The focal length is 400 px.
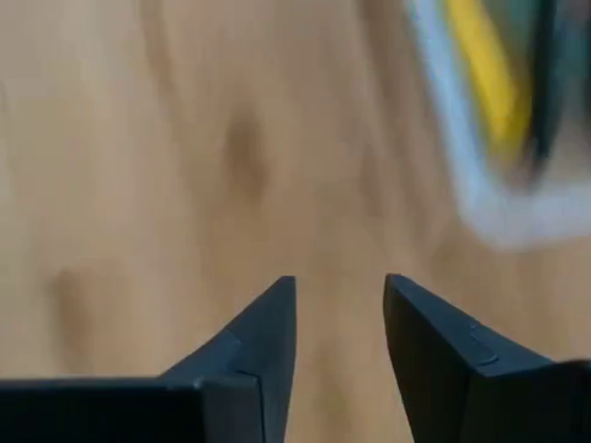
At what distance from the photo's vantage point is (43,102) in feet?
0.65

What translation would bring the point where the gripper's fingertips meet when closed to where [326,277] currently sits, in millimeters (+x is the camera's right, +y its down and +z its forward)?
(3, 7, 72)

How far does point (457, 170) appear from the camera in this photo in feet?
0.57

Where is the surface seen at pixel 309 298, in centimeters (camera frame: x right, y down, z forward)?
(0.7, 3.5, 18.2)

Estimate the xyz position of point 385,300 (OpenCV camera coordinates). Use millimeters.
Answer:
(22, 19, 95)

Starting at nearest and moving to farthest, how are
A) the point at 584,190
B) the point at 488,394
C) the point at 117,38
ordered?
the point at 488,394 → the point at 584,190 → the point at 117,38

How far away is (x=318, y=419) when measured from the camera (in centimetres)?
18.1

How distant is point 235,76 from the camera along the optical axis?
186 mm

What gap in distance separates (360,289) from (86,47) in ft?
0.57

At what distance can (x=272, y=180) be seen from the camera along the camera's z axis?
0.603ft

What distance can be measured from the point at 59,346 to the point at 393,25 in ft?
0.72

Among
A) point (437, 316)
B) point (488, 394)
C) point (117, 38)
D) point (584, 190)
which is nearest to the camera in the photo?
point (488, 394)

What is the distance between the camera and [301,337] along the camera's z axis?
182mm

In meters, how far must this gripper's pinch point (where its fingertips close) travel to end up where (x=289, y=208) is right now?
0.08

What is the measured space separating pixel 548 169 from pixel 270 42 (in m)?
0.14

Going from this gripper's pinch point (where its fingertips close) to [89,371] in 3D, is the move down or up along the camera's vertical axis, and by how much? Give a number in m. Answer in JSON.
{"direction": "down", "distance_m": 0.054}

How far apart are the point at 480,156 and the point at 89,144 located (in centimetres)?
18.2

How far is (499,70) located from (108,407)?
18.6 cm

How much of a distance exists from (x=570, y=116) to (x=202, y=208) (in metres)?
0.17

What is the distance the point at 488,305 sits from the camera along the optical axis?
173 millimetres

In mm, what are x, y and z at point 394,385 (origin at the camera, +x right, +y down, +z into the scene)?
(44, 73, 178)

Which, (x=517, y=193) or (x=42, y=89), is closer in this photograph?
(x=517, y=193)

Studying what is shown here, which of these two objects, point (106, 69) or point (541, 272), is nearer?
point (541, 272)

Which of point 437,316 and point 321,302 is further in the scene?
point 321,302

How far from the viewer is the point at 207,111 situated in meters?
0.19

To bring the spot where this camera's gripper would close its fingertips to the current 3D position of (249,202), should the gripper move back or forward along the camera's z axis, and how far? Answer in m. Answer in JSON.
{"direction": "forward", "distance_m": 0.076}

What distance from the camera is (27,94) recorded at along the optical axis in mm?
198
